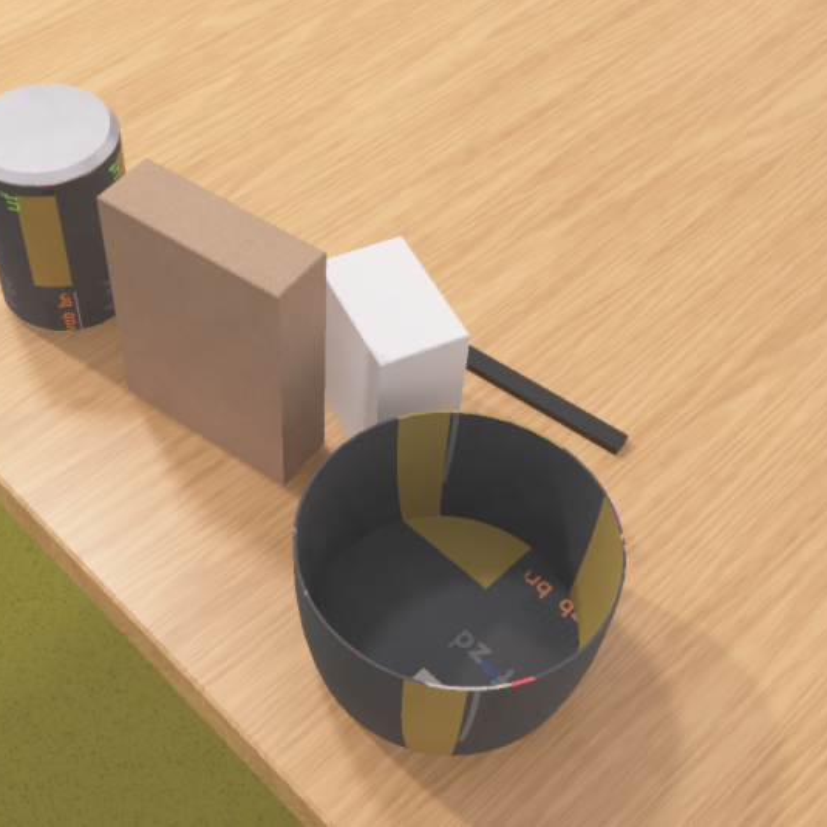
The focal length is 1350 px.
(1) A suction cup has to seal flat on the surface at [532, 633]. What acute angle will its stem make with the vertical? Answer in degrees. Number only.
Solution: 0
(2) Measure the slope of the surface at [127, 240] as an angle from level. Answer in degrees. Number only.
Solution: 90
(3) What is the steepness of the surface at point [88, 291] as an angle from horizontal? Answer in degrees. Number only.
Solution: 90
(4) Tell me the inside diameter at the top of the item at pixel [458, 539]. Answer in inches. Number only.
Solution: 5.2
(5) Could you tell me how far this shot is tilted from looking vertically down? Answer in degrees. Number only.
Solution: 39
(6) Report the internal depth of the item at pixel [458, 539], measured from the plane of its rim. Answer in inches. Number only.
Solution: 2.8
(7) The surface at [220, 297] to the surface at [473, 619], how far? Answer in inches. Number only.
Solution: 7.1
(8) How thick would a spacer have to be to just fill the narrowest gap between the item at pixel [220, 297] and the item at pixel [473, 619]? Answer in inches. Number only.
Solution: 1.5
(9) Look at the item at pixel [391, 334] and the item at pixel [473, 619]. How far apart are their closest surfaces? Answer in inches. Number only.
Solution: 0.7
